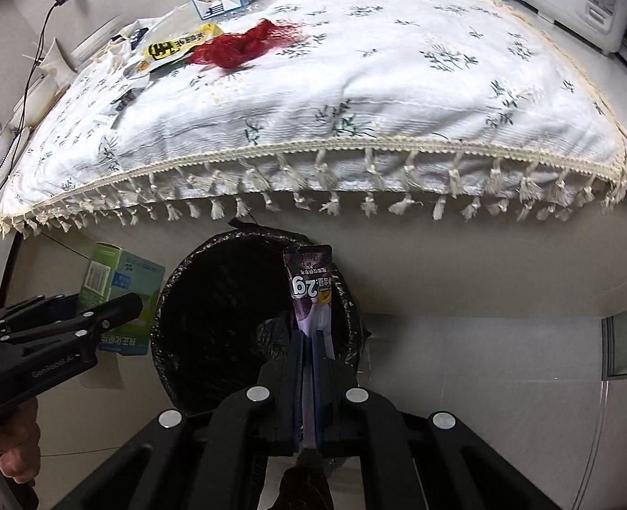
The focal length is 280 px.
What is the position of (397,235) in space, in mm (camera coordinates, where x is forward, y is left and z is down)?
(339, -105, -25)

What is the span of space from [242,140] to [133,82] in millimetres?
146

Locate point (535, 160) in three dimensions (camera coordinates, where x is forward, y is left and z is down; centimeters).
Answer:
(13.4, -14.7, -6.6)

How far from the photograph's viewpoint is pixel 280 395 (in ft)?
0.255

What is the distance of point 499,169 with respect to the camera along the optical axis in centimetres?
15.4

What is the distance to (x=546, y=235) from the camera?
0.267 meters

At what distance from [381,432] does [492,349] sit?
98.0 cm

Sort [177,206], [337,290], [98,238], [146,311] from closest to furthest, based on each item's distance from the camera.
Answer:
[146,311] → [177,206] → [337,290] → [98,238]

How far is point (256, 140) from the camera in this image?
0.178 m

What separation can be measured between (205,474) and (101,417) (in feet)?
2.380

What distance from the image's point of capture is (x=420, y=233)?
32.4cm

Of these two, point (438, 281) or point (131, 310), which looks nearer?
point (131, 310)

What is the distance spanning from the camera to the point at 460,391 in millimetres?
753

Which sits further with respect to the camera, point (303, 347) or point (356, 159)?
point (356, 159)

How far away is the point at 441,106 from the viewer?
133mm

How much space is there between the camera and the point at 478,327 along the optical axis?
81.3 cm

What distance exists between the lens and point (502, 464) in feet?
0.136

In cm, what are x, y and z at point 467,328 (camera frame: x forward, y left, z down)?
(82.0, -52.4, 24.3)

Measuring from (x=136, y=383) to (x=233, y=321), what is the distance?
430mm

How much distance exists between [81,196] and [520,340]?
47.51 inches

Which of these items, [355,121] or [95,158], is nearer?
[355,121]

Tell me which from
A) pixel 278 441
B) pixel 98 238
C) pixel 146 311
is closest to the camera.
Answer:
pixel 278 441

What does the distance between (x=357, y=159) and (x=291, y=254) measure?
0.307 feet
